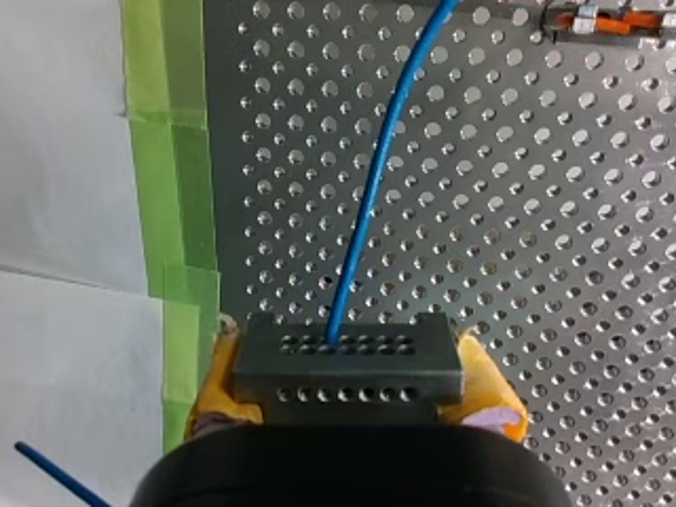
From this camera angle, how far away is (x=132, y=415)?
1.557ft

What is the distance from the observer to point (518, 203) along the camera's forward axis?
1.206 feet

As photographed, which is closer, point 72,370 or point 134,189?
point 134,189

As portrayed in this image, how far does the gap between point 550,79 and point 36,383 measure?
41.9cm

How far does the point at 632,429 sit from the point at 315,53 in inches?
12.04

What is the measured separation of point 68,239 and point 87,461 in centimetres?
18.9

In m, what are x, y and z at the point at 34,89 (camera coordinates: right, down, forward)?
(-0.188, -0.101, 0.398)

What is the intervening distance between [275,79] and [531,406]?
10.23 inches

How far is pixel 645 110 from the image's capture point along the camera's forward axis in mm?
340

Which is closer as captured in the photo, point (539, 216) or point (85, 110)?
point (539, 216)

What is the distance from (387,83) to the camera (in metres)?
0.358

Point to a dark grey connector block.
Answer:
(347, 366)

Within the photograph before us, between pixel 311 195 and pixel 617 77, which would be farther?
pixel 311 195

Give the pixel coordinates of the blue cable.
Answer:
[368,199]

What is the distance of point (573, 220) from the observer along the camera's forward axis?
365 mm

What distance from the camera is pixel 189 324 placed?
436 mm

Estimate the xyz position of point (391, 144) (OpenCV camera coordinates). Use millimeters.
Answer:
(31, -63, 369)

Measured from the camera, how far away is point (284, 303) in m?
0.417

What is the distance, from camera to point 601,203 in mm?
360
